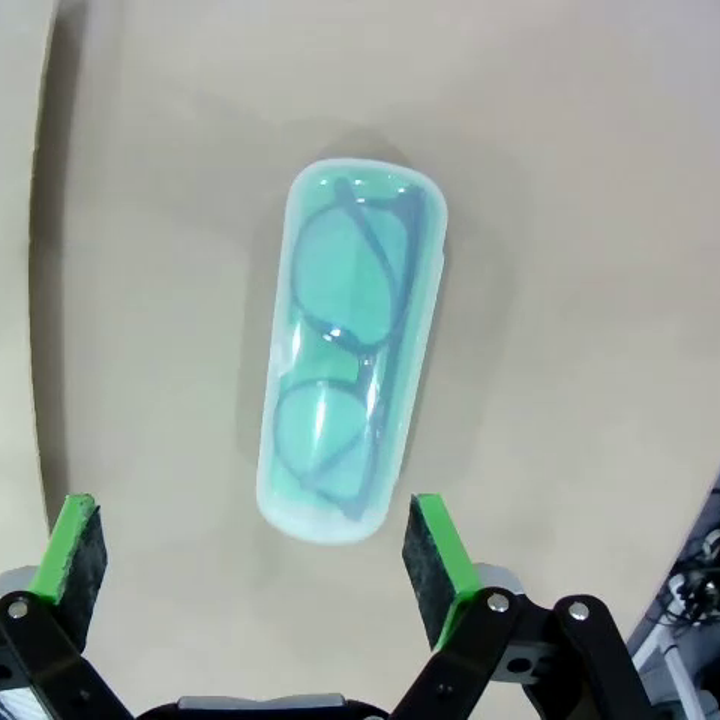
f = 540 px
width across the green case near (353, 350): 6.3 centimeters
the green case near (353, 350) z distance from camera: 20.9 centimeters
